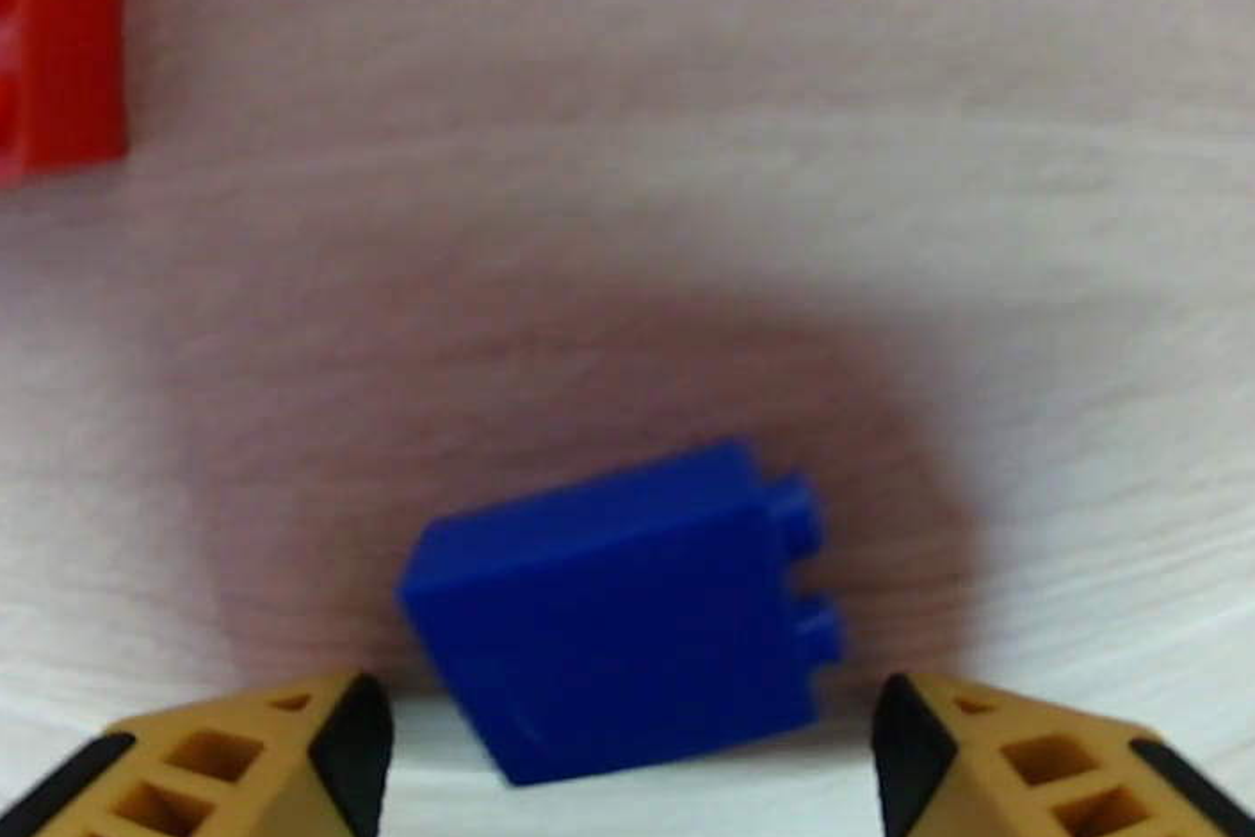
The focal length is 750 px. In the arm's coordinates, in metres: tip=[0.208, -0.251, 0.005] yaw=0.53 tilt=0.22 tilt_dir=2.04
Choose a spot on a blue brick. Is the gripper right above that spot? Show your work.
Blue brick: pixel (620, 609)
Going straight down, the gripper lands at: (643, 713)
Offset right in the picture ≈ -0.004 m
Offset up in the picture ≈ 0.028 m
Picture right, in the arm's axes = (cos(yaw), sin(yaw)) = (cos(0.53), sin(0.53)) = (0.863, 0.506)
Picture up, in the arm's axes = (-sin(yaw), cos(yaw)) = (-0.506, 0.863)
Move = offset right × picture right + offset up × picture up = -0.004 × (0.863, 0.506) + 0.028 × (-0.506, 0.863) = (-0.018, 0.022) m
New position = tip + move = (0.208, -0.251) + (-0.018, 0.022) = (0.190, -0.229) m
Distance to move = √((-0.018)² + 0.022²) = 0.028 m
Lined up (within 0.02 m)? 0.028 ≥ 0.02, so no
